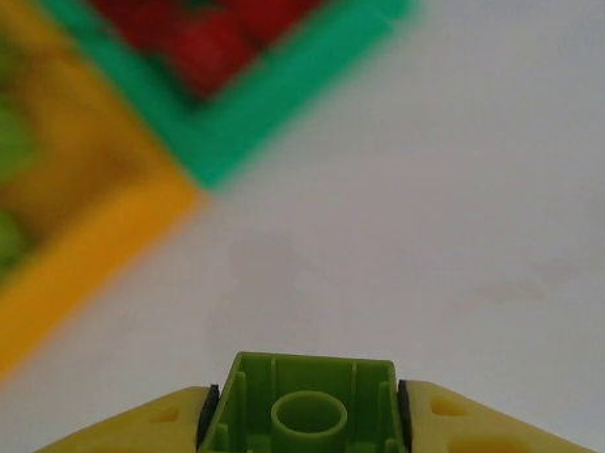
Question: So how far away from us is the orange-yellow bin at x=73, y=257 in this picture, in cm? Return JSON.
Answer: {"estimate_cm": 18.8}

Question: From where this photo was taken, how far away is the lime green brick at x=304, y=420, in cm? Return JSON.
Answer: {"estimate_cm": 8.7}

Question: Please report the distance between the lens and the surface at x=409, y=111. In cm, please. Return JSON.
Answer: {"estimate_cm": 24.6}

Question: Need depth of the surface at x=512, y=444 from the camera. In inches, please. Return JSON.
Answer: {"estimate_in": 2.7}

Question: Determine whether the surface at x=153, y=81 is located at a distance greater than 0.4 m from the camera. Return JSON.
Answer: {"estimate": false}

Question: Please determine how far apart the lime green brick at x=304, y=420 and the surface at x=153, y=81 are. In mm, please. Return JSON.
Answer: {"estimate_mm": 128}

